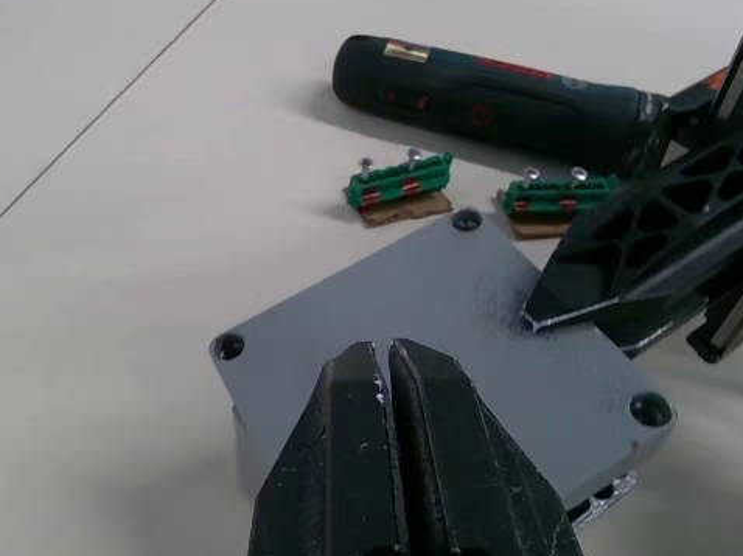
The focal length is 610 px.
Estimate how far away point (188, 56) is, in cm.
33.0
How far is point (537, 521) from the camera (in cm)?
6.1
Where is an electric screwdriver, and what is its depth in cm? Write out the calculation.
Pixel: (498, 103)
Opposite edges: (487, 142), (504, 63)
Size in pixels = sqrt((504 - 487)^2 + (142 - 63)^2) = 81 px
True size: about 3.5 cm
Distance from the camera = focal length * true size / size in pixels = 610 * 3.5 / 81 = 26.4 cm
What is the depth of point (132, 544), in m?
0.168
